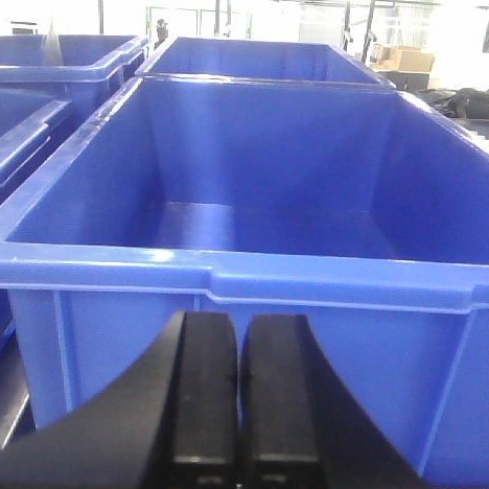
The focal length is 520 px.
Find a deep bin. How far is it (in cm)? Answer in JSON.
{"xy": [335, 204], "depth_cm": 69.7}
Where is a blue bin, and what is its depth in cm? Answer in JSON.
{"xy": [182, 56], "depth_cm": 103.9}
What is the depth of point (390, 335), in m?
0.255
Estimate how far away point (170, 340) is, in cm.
10.5
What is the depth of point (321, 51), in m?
1.064
